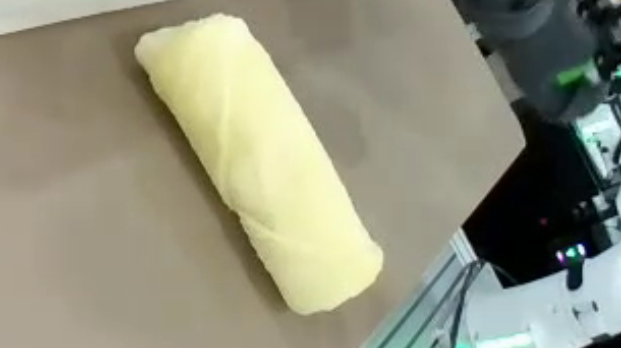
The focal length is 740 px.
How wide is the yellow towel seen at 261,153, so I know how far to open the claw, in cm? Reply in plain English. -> The width of the yellow towel seen at 261,153 is 7.7 cm.
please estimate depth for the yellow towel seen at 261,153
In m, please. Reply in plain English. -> The yellow towel seen at 261,153 is at a depth of 0.484 m.
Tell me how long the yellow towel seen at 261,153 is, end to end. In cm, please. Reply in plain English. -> In the real world, the longest dimension of the yellow towel seen at 261,153 is about 21.3 cm.
